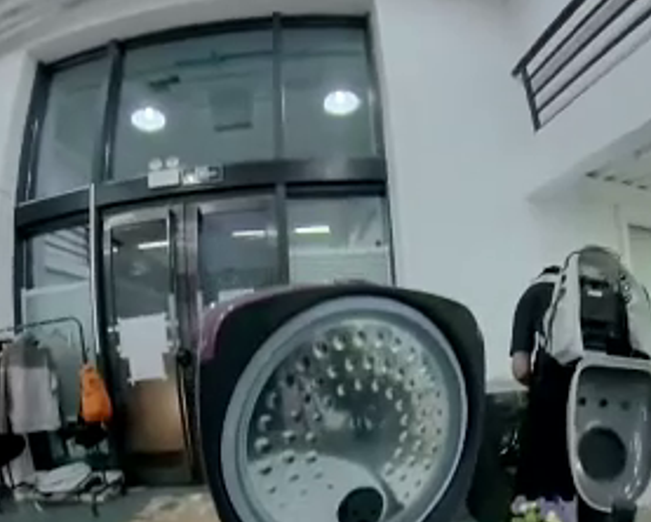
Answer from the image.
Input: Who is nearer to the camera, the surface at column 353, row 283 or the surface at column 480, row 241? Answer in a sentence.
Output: Of the surface at column 353, row 283 and the surface at column 480, row 241, the lower depth value goes to the surface at column 353, row 283.
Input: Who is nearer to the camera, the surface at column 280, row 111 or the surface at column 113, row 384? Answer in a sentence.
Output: Of the surface at column 280, row 111 and the surface at column 113, row 384, the lower depth value goes to the surface at column 113, row 384.
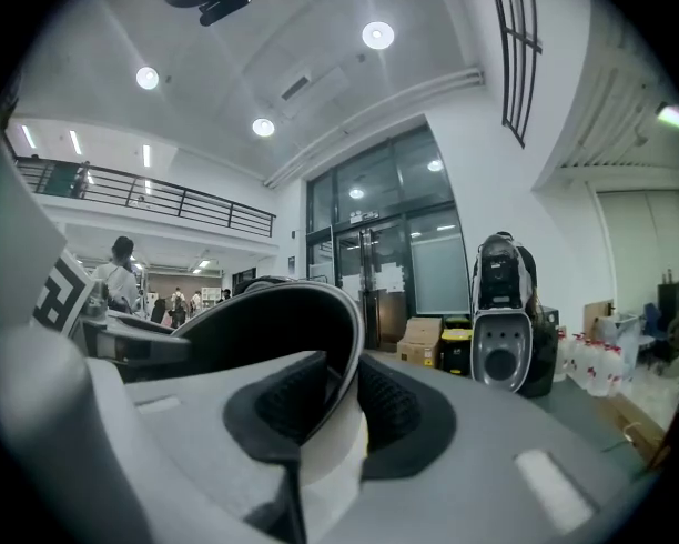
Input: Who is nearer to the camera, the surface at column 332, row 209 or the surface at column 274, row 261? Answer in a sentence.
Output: Of the surface at column 332, row 209 and the surface at column 274, row 261, the lower depth value goes to the surface at column 332, row 209.
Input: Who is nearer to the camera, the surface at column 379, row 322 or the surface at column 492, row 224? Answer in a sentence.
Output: Of the surface at column 379, row 322 and the surface at column 492, row 224, the lower depth value goes to the surface at column 492, row 224.
